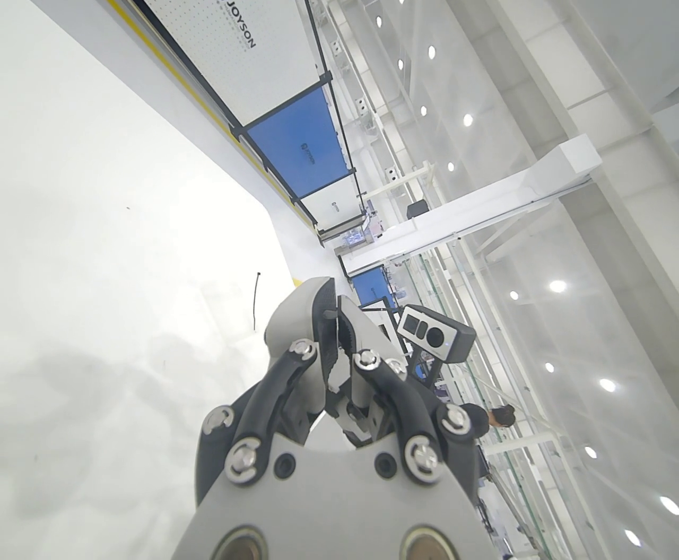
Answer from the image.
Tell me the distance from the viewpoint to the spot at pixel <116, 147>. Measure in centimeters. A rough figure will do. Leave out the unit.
27

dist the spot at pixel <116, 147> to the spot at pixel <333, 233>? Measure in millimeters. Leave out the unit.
4166

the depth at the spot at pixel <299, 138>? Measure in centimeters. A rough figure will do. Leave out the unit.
239

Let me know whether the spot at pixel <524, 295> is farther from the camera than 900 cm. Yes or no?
No

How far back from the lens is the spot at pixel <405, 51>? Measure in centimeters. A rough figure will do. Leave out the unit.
442

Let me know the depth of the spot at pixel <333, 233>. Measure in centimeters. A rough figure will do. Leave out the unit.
432

